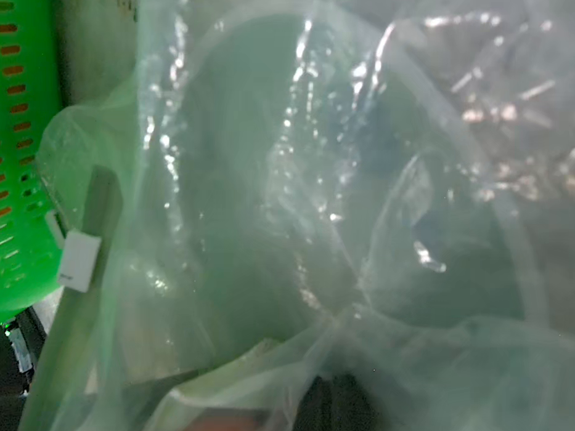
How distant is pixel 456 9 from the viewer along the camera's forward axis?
2.34 inches

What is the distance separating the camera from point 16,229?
0.194 metres

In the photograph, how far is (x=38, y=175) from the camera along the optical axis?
0.609 feet

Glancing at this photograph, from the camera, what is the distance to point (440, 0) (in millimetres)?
60

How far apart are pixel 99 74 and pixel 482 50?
0.473 ft

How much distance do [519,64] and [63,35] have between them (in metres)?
0.172

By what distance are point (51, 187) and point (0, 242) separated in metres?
0.035

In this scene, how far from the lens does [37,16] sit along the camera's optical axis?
0.157 metres

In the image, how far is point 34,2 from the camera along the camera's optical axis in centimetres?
15.4

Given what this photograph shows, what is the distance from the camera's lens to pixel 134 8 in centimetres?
13.0

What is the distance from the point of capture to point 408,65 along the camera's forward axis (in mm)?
67

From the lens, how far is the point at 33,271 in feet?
0.697

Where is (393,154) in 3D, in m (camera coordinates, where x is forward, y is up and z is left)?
(0.078, 0.011, -0.021)

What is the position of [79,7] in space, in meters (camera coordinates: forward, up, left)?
(0.154, 0.073, 0.077)

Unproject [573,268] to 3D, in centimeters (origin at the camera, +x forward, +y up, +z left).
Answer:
(7.1, -0.9, -5.1)
